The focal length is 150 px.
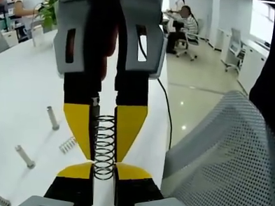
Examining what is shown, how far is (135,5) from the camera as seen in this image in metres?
0.088

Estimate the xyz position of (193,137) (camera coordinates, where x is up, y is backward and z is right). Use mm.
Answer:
(-56, -224, 93)

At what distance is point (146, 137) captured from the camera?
0.294m

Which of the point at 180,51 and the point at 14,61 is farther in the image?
the point at 180,51

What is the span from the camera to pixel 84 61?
9.5 cm

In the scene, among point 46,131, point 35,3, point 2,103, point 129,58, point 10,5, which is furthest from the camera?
point 10,5

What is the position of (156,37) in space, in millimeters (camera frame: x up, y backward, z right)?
(44, -93, 14)

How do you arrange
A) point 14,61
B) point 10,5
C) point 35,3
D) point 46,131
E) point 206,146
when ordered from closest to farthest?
point 206,146 < point 46,131 < point 14,61 < point 35,3 < point 10,5

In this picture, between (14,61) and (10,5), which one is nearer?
(14,61)

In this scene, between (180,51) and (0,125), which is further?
(180,51)

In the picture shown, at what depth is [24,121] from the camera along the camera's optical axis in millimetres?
277

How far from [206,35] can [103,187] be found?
5.843 m

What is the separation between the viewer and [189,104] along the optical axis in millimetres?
1788

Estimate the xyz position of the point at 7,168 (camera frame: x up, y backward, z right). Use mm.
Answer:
(-132, -175, -233)

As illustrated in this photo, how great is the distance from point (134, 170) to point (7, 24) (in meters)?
4.517

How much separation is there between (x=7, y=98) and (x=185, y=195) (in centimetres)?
54.6

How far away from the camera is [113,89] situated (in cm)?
42.3

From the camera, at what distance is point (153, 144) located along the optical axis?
0.282 metres

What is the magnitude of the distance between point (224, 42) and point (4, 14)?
5.684 metres

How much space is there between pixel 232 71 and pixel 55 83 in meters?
3.576

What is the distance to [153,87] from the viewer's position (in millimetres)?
449

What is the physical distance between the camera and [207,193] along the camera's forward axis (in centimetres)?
19.2

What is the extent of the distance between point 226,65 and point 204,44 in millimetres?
2033
